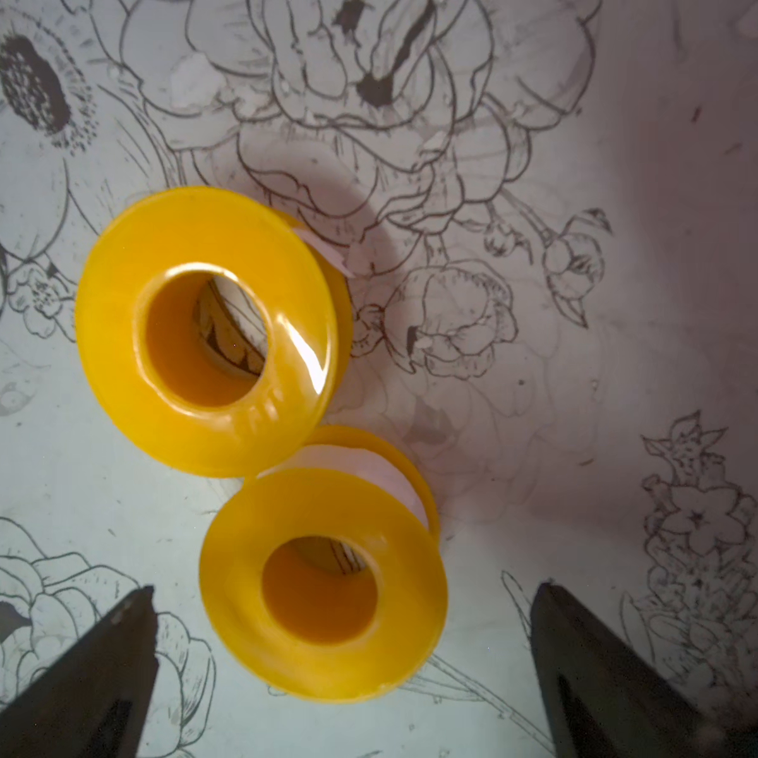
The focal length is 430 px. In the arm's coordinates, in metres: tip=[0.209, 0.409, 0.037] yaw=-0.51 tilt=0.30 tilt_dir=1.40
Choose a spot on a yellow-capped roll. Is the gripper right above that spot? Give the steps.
Yellow-capped roll: pixel (336, 633)
Spot straight below the gripper: (357, 543)
Gap right in the image ≈ -0.004 m
Gap up in the image ≈ -0.010 m
Image right, in the arm's axes = (cos(yaw), sin(yaw)) = (cos(-0.51), sin(-0.51)) = (0.873, -0.488)
Image up, in the arm's axes = (-sin(yaw), cos(yaw)) = (0.488, 0.873)
Move = gap right × image right + gap up × image up = -0.004 × (0.873, -0.488) + (-0.010) × (0.488, 0.873) = (-0.008, -0.007) m
New position = tip + move = (0.209, 0.409) + (-0.008, -0.007) = (0.201, 0.402) m
Length of the move = √((-0.008)² + (-0.007)²) = 0.011 m
Lined up (within 0.02 m)? 0.011 < 0.02, so yes
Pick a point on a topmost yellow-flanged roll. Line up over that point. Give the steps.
Topmost yellow-flanged roll: pixel (218, 422)
Spot straight below the gripper: (357, 543)
Gap right in the image ≈ -0.030 m
Gap up in the image ≈ 0.039 m
Image right, in the arm's axes = (cos(yaw), sin(yaw)) = (cos(-0.51), sin(-0.51)) = (0.873, -0.488)
Image up, in the arm's axes = (-sin(yaw), cos(yaw)) = (0.488, 0.873)
Move = gap right × image right + gap up × image up = -0.030 × (0.873, -0.488) + 0.039 × (0.488, 0.873) = (-0.007, 0.049) m
New position = tip + move = (0.209, 0.409) + (-0.007, 0.049) = (0.202, 0.458) m
Length of the move = √((-0.007)² + 0.049²) = 0.049 m
Lined up to begin with (within 0.02 m)? 0.049 ≥ 0.02, so no
